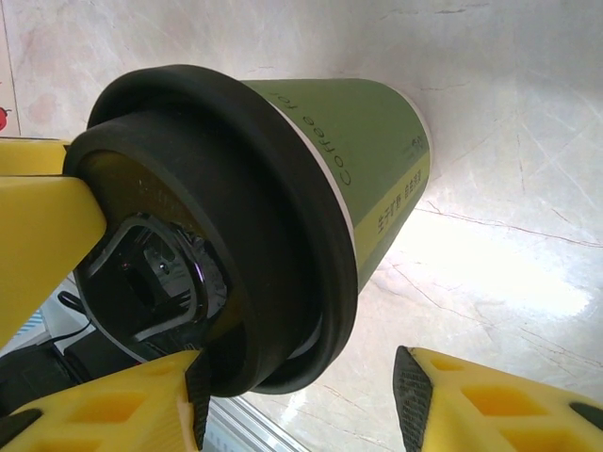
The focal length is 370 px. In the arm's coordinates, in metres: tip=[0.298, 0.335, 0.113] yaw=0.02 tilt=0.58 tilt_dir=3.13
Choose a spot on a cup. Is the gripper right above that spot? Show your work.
Cup: pixel (377, 160)
Where the gripper would land: (303, 366)
Offset right in the image ≈ 0.002 m
Offset up in the image ≈ 0.045 m
Image right, in the arm's axes = (cos(yaw), sin(yaw)) = (cos(0.02), sin(0.02)) = (1.000, 0.020)
Image up, in the arm's axes = (-sin(yaw), cos(yaw)) = (-0.020, 1.000)
Move = offset right · image right + offset up · image up = 0.002 · (1.000, 0.020) + 0.045 · (-0.020, 1.000) = (0.001, 0.045) m
New position = tip + move = (0.298, 0.335) + (0.001, 0.045) = (0.299, 0.380) m
Length of the move = √(0.001² + 0.045²) = 0.045 m
Lined up (within 0.02 m)? 0.045 ≥ 0.02, so no
